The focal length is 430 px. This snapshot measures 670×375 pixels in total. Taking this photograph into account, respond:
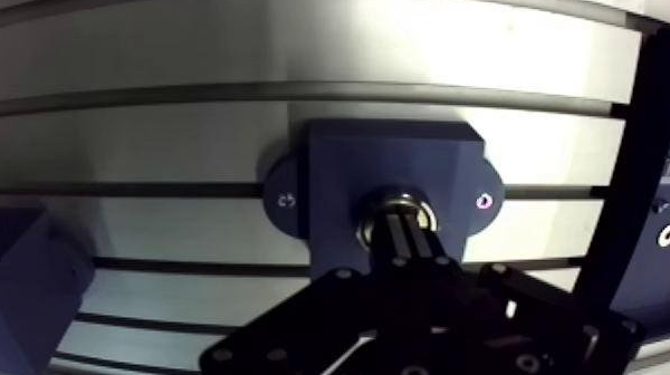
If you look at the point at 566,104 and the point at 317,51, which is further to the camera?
the point at 566,104

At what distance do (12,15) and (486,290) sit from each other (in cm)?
24.8

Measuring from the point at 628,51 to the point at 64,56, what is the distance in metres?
0.28

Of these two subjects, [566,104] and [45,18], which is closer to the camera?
[45,18]

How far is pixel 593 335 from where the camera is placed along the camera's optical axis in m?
0.10

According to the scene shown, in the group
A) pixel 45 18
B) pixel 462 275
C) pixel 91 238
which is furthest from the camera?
pixel 91 238

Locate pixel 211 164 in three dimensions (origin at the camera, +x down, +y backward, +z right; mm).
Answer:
(-11, -201, -60)

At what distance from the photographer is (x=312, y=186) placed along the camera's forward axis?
179mm

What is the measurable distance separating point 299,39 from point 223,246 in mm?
115

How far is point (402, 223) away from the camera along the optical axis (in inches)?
6.53

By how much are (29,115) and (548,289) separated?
248 millimetres

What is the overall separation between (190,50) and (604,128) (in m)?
0.21

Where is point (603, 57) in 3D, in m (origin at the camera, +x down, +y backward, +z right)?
(-0.066, -0.179, 0.136)

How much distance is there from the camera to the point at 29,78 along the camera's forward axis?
0.17 metres

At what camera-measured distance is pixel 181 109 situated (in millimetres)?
188

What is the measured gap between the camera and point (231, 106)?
18.9cm

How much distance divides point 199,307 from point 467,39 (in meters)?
0.21

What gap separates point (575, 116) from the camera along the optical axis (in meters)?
0.19

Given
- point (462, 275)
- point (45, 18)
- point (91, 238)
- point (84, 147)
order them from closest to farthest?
point (462, 275)
point (45, 18)
point (84, 147)
point (91, 238)

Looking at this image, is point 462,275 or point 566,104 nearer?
point 462,275

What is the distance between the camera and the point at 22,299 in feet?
0.58

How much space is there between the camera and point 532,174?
0.21 metres

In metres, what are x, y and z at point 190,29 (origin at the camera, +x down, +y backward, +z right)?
(-0.069, -0.171, -0.063)
